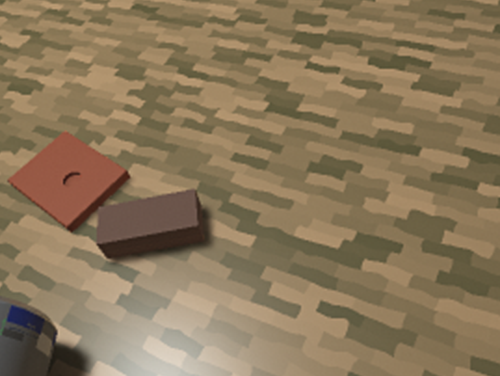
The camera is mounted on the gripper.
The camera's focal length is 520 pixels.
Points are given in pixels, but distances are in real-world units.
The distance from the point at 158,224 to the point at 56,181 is 11.0 cm.
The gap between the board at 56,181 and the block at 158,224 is 1.8 cm.
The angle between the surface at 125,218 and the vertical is 90°.
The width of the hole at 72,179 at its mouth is 1.5 cm.
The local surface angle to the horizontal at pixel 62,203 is 0°.
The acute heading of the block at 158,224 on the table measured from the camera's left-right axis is 7°.
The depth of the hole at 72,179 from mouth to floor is 0.4 cm.
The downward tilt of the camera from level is 52°.
